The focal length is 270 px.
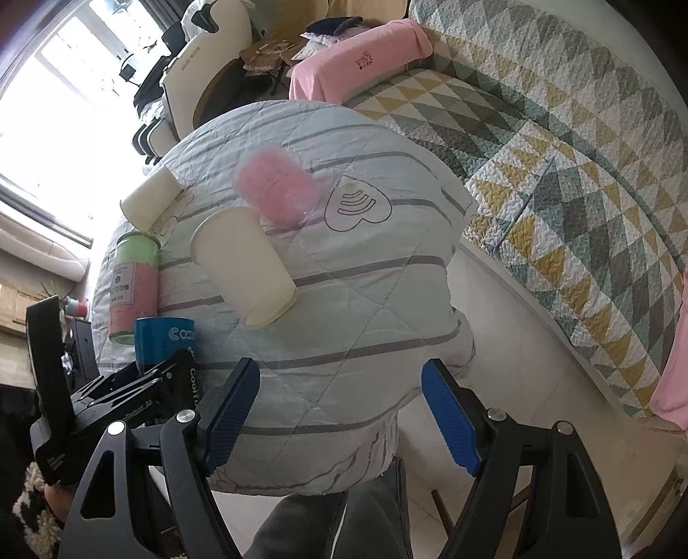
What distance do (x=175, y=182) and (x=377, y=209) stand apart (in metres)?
0.287

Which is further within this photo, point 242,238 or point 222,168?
point 222,168

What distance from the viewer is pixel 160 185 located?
0.288 m

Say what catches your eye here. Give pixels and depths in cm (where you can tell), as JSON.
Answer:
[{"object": "quilted sofa", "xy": [559, 151]}, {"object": "pink cup", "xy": [275, 189], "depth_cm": 21.2}, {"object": "white paper cup", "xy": [245, 267], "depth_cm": 19.5}]

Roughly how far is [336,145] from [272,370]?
249 millimetres

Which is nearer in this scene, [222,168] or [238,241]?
[238,241]

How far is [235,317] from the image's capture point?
0.802 feet

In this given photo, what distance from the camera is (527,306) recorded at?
781 mm

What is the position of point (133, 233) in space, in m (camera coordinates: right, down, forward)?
(-0.261, -0.078, 0.255)

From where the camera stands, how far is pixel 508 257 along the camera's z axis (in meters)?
0.594

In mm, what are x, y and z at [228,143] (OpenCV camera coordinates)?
(-168, -229, 330)

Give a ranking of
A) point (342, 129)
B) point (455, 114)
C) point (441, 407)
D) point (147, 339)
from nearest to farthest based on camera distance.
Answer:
1. point (441, 407)
2. point (147, 339)
3. point (342, 129)
4. point (455, 114)

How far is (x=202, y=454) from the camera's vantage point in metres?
0.062

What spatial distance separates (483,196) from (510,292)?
41.4 centimetres

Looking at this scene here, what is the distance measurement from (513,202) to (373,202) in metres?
0.524

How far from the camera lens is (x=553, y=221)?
487 mm

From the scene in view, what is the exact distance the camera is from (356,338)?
0.210 m

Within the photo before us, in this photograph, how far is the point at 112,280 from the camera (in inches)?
9.08
